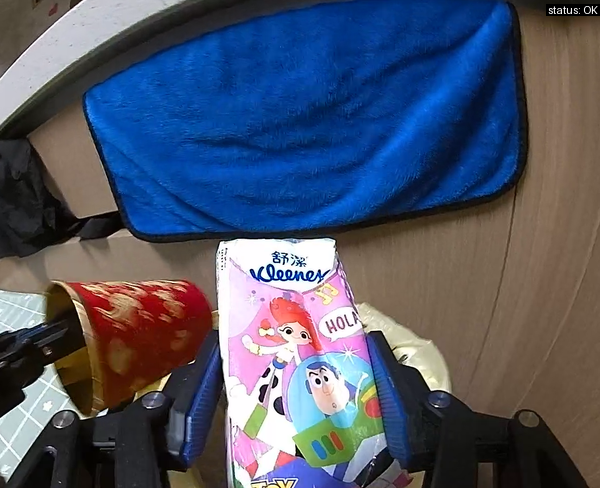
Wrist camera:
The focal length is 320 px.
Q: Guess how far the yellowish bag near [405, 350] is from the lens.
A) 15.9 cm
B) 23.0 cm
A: B
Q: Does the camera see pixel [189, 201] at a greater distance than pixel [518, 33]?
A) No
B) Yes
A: B
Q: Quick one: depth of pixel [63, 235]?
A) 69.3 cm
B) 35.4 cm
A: B
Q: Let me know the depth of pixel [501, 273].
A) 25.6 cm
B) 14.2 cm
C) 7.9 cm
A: A
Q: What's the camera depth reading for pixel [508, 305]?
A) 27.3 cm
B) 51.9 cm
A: A
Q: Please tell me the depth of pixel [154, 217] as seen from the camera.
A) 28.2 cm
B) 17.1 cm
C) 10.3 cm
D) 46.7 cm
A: A
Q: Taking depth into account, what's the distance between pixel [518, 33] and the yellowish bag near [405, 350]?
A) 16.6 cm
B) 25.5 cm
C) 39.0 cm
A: B
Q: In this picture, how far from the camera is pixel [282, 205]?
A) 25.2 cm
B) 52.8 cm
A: A
